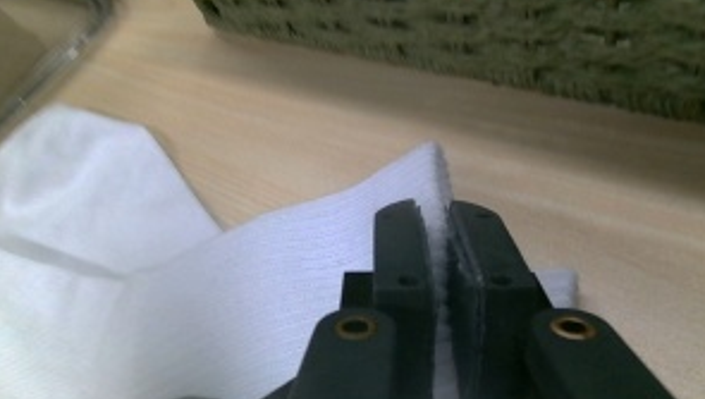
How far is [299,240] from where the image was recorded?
0.143m

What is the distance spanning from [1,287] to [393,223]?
16.4 cm

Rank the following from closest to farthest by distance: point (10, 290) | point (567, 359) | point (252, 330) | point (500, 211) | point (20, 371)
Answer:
point (567, 359), point (252, 330), point (500, 211), point (20, 371), point (10, 290)

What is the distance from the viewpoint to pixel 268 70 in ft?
0.735

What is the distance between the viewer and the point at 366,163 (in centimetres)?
17.5

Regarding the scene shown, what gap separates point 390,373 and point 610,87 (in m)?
0.122

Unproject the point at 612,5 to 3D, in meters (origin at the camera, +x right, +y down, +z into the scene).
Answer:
(0.065, -0.048, 0.125)

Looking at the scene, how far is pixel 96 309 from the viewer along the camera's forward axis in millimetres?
173

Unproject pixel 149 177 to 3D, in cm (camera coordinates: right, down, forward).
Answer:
(-7.9, -0.8, 20.7)

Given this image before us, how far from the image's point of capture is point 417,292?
7.3 centimetres

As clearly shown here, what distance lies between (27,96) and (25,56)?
0.049 meters

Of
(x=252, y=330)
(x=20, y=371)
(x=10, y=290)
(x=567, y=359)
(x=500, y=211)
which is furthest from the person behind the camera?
(x=10, y=290)

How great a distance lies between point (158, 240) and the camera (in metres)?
0.189

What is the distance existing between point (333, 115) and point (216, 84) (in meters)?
0.068

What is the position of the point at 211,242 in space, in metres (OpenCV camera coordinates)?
(-0.045, 0.014, 0.168)

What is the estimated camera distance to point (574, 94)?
0.509 feet

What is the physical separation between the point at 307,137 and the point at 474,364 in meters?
0.131

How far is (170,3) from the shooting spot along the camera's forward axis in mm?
290

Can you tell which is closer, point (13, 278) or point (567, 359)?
point (567, 359)

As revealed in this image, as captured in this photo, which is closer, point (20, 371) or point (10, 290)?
point (20, 371)

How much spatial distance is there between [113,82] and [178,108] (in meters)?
0.057

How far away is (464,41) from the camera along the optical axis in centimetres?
16.4

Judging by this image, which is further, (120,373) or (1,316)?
(1,316)
